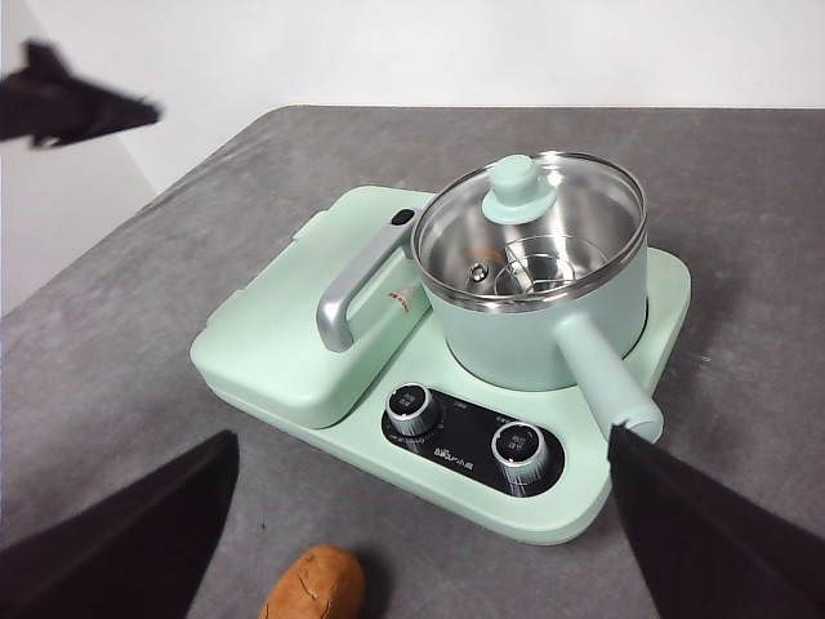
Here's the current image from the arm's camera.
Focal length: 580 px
[request] If a robot planned a grasp for the lid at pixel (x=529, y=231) assuming it was the size of the knob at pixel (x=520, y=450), would it underestimate or overestimate the object's width?
[reply] underestimate
[request] Which would take less wrapping paper to cover completely, the knob or the lid?
[reply] the knob
[request] Turn the image upside down: which of the knob or the lid would now appear higher?
[reply] the knob
[request] If you rotated this photo by 180 degrees, would the knob be the higher of the two, compared with the lid?
[reply] yes
